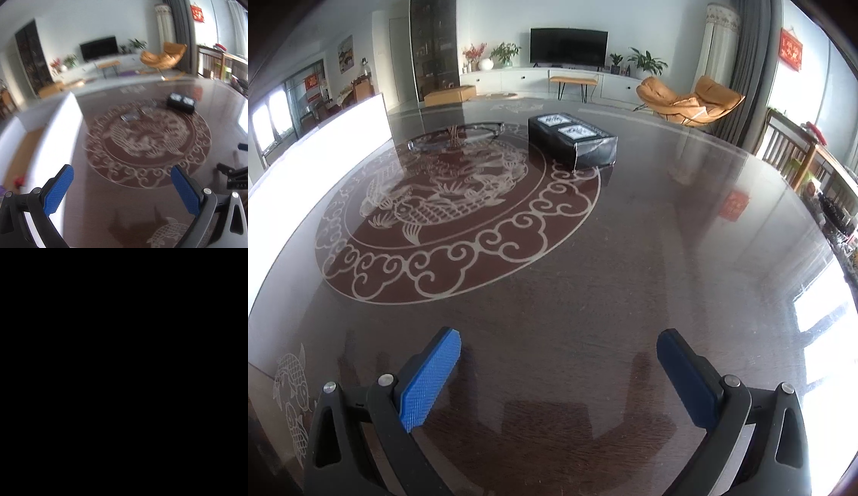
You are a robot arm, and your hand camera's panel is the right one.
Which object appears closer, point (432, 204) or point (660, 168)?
point (432, 204)

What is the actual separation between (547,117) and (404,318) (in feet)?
0.88

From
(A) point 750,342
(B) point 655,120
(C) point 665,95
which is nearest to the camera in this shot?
(A) point 750,342

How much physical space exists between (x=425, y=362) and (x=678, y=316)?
5.59 inches

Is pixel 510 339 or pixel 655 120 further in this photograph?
pixel 655 120

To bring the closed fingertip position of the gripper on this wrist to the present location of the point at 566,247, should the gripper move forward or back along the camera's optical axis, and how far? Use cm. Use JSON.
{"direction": "forward", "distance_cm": 3.7}

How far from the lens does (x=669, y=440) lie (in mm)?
86

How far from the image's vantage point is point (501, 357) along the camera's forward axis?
11.5 cm

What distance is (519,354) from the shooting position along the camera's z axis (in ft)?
0.39

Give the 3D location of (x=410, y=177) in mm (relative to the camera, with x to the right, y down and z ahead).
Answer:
(-172, -100, 224)

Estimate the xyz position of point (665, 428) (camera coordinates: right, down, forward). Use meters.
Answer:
(0.057, 0.088, 0.090)

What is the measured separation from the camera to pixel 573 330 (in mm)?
127

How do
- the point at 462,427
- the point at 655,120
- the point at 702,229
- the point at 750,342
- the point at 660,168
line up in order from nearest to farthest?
the point at 462,427
the point at 750,342
the point at 702,229
the point at 660,168
the point at 655,120

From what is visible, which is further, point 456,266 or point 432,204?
point 432,204

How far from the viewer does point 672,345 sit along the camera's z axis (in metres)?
0.09

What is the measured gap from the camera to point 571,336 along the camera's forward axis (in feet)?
0.41

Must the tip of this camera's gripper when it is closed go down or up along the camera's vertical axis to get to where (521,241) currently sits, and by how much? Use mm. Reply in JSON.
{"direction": "up", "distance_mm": 51}

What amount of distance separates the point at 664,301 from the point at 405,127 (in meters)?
0.54

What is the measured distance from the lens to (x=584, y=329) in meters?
0.13

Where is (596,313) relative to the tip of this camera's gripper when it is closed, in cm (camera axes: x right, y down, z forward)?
(2.2, -0.6, 0.5)

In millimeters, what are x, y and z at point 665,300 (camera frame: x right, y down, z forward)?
(71, 25, 141)

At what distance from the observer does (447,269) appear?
5.85 inches

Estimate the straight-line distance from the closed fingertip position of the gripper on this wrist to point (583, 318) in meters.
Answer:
0.01

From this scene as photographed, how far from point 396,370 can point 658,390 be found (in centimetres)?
14.9

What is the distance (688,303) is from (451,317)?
0.15 metres

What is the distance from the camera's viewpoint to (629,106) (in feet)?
7.04

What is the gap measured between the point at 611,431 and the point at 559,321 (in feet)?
0.22
